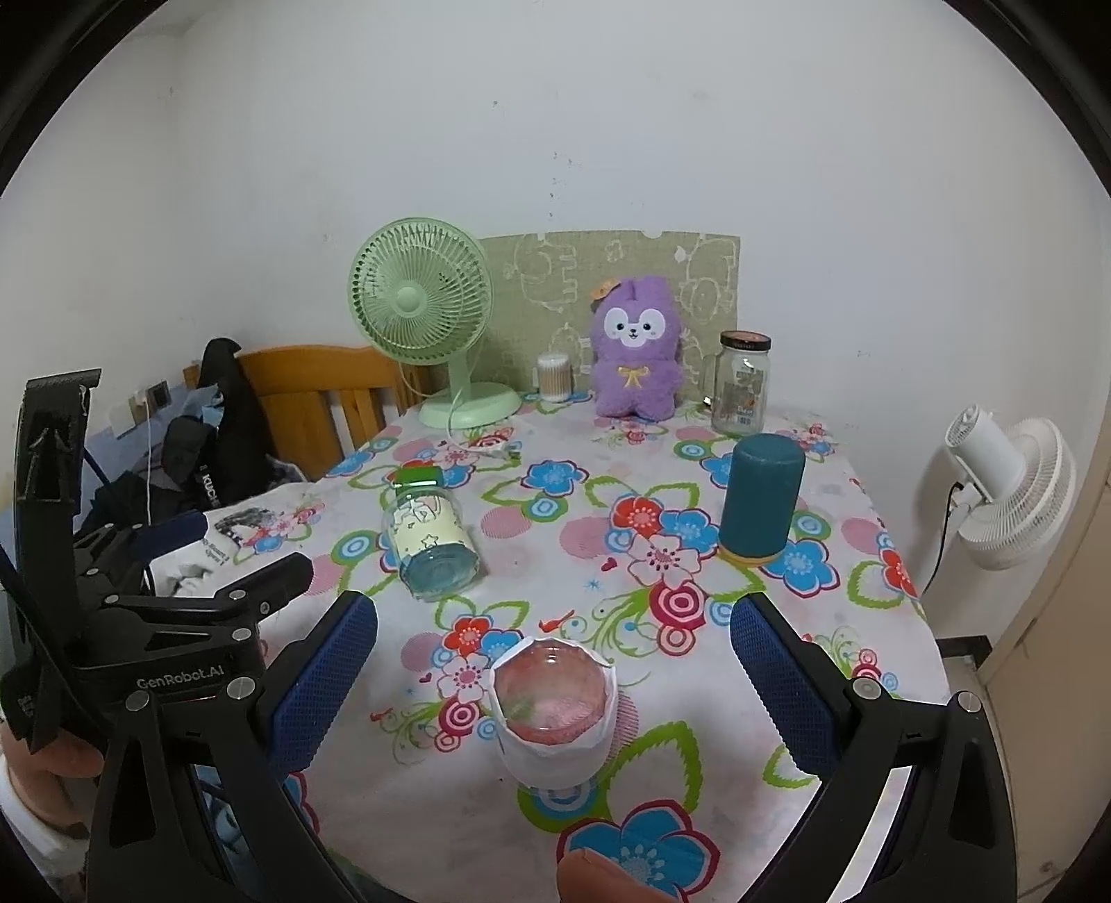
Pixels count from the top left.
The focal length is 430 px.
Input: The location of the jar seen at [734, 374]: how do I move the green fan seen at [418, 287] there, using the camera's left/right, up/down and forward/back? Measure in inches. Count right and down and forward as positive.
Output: [16.5, 4.4, 0.8]
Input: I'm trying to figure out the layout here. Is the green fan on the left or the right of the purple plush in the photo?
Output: left
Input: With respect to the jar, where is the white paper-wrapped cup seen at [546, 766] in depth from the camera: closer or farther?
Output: closer
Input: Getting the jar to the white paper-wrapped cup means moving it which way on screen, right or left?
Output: left
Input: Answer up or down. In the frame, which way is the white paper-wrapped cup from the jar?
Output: down
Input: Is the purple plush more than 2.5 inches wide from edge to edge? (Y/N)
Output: Y
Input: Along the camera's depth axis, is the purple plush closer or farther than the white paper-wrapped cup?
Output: farther
